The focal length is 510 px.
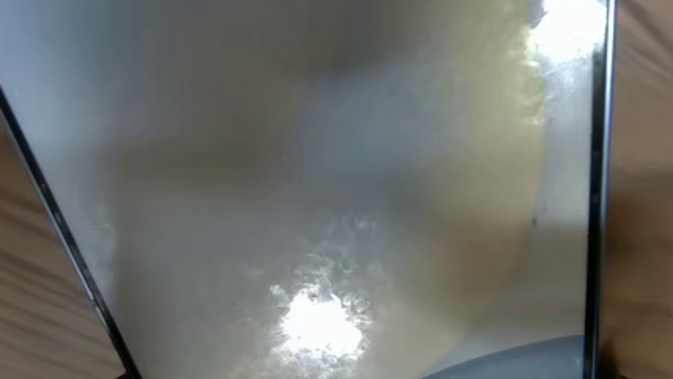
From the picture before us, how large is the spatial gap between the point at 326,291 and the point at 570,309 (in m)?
0.04

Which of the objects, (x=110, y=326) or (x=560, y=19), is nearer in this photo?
(x=560, y=19)

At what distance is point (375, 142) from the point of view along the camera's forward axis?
2.84 inches

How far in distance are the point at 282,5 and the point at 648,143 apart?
0.179ft

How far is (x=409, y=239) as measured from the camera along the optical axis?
7.7 cm

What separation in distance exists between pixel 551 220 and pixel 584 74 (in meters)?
0.02

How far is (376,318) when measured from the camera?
82 millimetres

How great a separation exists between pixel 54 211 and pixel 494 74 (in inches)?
2.74

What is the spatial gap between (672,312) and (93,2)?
0.326ft

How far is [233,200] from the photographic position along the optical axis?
77 millimetres

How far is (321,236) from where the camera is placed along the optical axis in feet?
0.26

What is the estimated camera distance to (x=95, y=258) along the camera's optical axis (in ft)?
0.27

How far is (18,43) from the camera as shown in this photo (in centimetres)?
7.2

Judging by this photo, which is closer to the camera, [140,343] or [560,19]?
[560,19]

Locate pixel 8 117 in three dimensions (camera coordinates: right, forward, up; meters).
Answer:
(-0.047, 0.077, 0.010)

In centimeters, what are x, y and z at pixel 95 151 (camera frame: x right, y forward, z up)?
(-3.5, 7.7, 0.5)

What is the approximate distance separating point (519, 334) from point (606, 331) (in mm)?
16

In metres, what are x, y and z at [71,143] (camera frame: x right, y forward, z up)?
(-0.038, 0.077, 0.006)

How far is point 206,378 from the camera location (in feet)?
0.29

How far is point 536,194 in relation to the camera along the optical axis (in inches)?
2.89
